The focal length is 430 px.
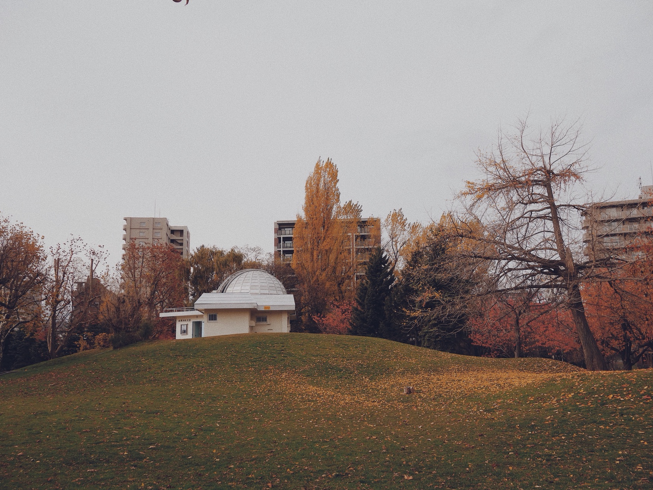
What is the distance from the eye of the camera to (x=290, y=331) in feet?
143

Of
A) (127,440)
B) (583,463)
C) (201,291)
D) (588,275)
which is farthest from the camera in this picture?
(201,291)

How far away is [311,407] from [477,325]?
21857mm

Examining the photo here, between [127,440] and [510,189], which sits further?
[510,189]

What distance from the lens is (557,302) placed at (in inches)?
609

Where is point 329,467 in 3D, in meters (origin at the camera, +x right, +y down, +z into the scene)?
(0.08, 4.75, 9.20)

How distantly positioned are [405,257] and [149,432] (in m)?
36.5

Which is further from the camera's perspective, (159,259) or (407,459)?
(159,259)

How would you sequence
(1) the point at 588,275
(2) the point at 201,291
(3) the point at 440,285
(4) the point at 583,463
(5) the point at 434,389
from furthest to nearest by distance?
(2) the point at 201,291 → (3) the point at 440,285 → (5) the point at 434,389 → (1) the point at 588,275 → (4) the point at 583,463

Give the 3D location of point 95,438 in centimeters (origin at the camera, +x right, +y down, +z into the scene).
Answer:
(-601, 503, 1143)

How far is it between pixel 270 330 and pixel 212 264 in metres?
19.5

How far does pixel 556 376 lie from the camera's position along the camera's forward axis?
15.9 m

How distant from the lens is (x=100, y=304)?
43.6 m

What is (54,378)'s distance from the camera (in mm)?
22820

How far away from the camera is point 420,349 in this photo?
29.2 metres

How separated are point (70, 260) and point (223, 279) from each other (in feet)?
63.5

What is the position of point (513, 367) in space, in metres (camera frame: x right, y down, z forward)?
(10.08, 6.60, 22.97)

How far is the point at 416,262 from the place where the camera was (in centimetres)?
3596

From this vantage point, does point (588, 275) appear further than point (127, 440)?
Yes

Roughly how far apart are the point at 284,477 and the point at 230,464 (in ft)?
4.87

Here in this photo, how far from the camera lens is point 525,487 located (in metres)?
7.60

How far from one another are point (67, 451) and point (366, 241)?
47.6 metres

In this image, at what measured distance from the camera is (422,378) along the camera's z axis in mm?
21045
